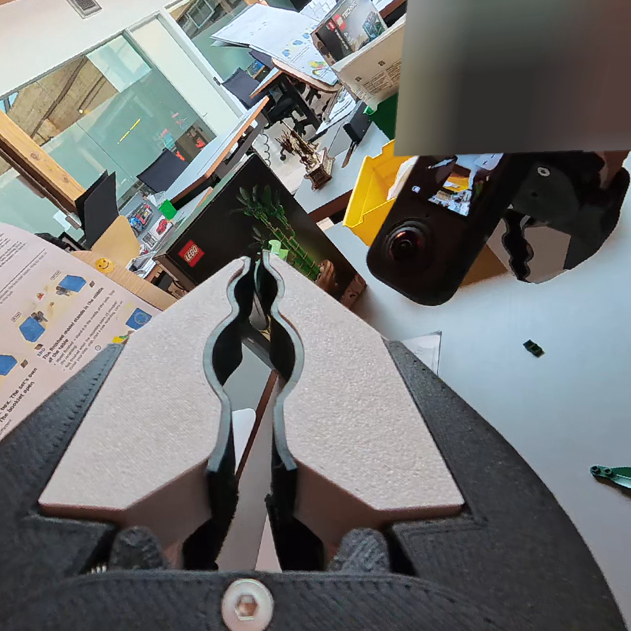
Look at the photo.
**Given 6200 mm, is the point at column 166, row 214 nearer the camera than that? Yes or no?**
Yes.

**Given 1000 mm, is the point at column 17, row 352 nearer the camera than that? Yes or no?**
Yes.

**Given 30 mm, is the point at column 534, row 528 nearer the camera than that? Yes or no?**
No.

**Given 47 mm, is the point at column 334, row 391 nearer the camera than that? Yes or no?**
No.

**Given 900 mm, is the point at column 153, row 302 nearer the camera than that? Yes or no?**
Yes.

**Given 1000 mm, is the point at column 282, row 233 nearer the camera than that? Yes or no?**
Yes.

